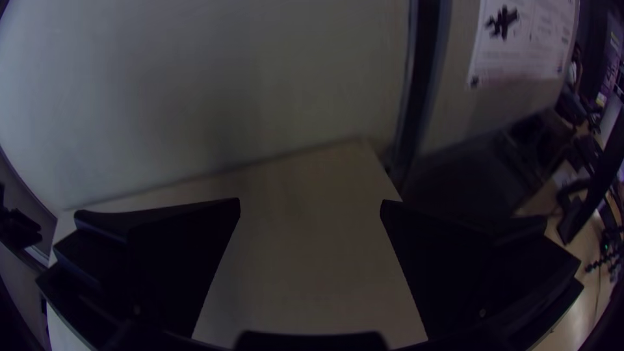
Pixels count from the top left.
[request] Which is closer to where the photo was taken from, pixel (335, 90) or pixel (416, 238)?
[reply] pixel (416, 238)
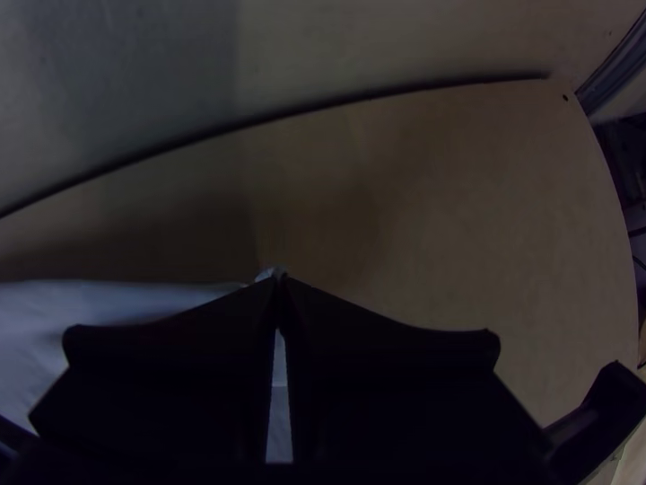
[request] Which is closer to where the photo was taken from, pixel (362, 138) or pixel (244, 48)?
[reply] pixel (244, 48)
